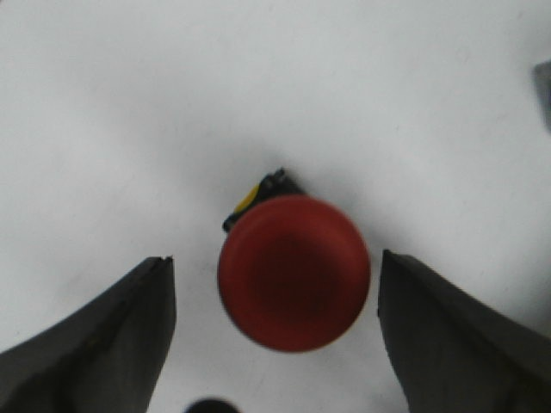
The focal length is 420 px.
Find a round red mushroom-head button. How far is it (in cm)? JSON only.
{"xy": [294, 271], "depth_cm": 10.3}
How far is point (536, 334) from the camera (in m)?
0.08
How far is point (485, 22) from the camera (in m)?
0.17
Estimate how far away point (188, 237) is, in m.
0.18
